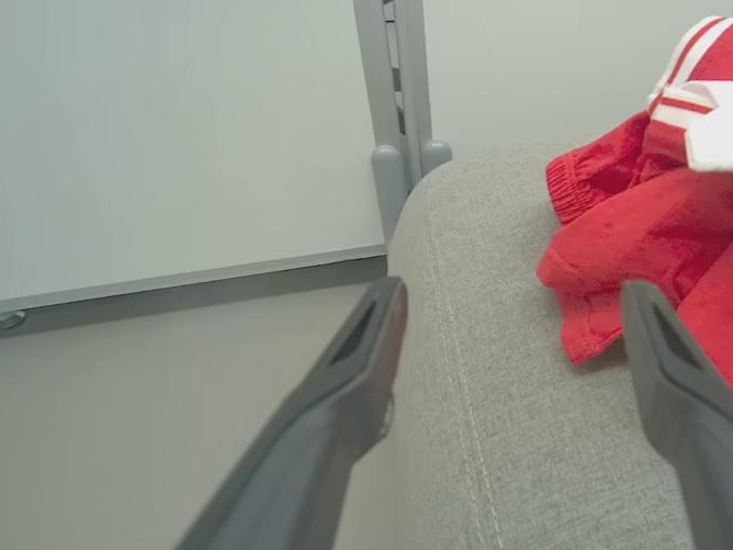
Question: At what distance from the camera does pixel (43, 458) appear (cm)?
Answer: Around 72.9 centimetres

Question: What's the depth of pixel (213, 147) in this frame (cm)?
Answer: Around 73.5 centimetres

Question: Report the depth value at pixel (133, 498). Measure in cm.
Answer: Around 65.9 centimetres

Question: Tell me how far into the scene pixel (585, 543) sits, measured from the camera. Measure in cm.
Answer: Around 18.9 centimetres

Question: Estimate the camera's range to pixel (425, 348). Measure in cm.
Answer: Around 32.3 centimetres

